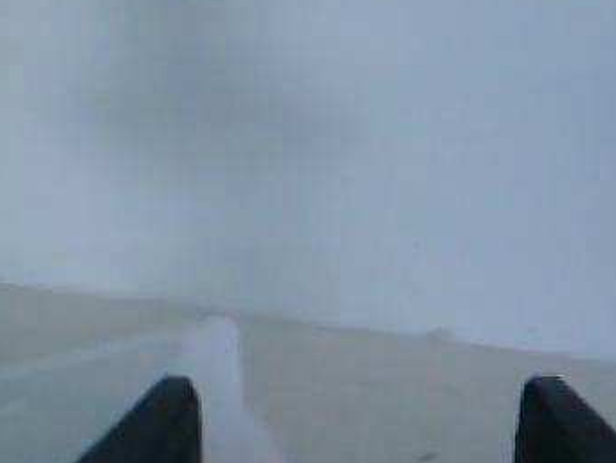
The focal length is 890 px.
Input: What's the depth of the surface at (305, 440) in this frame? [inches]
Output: Somewhere near 19.1 in.
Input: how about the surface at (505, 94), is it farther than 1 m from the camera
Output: No.
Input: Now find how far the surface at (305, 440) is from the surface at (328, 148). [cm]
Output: Estimated: 17.2 cm.
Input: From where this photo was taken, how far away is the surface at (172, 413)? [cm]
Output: Looks like 10.3 cm.
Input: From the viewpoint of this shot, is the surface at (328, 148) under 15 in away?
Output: No.
